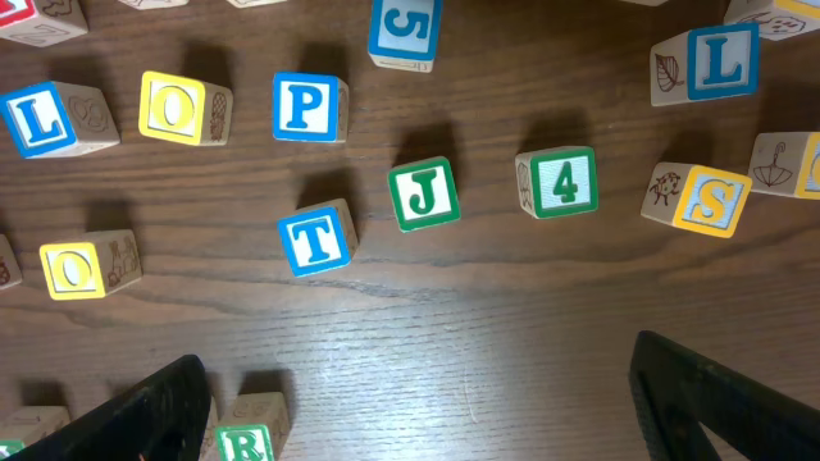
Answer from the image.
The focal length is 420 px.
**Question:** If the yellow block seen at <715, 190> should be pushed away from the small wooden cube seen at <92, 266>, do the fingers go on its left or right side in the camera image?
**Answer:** left

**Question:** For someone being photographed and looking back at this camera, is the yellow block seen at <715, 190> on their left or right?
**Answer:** left

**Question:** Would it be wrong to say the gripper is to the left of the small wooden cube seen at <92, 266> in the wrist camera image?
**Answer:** yes

